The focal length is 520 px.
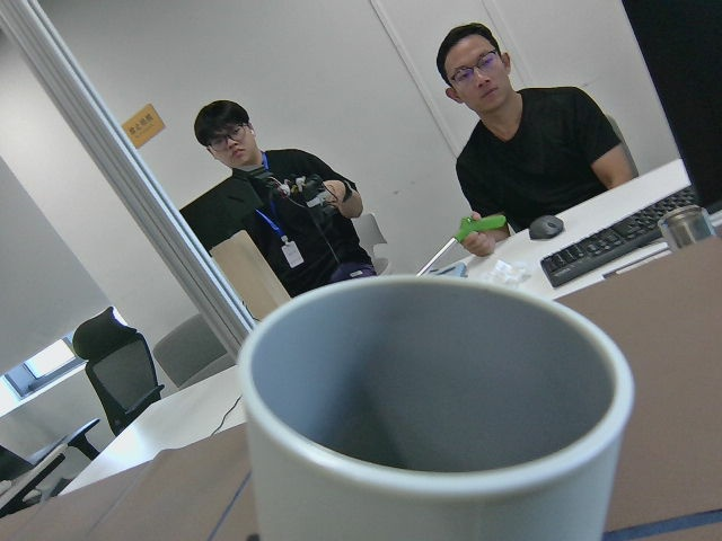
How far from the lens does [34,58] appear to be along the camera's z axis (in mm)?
769

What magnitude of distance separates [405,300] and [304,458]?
6.6 centimetres

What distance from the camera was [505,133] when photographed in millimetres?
1562

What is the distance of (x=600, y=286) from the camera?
2.247 feet

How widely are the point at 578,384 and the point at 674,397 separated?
1.312 feet

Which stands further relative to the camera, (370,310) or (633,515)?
(633,515)

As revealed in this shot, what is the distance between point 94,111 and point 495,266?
2.724ft

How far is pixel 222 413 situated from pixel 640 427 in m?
1.219

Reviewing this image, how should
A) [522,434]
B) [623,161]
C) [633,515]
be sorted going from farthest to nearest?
1. [623,161]
2. [633,515]
3. [522,434]

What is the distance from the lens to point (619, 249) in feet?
3.107

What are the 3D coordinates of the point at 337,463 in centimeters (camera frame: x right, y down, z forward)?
(-0.4, 3.4, 9.1)

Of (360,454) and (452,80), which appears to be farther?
(452,80)

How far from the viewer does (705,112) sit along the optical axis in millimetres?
602

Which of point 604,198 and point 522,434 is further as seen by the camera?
point 604,198

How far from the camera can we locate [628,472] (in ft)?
1.329

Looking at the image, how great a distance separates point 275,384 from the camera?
12.8 cm

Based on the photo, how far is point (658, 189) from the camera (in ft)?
3.720

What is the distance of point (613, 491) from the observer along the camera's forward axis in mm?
398

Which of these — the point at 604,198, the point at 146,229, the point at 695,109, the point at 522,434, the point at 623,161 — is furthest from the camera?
the point at 623,161

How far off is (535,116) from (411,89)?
1100 millimetres

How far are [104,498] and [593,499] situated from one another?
117.3cm

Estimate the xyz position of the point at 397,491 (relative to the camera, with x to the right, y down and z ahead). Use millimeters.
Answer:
(6, 38, 88)

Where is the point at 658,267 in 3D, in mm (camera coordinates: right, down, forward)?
(367, -1, 647)
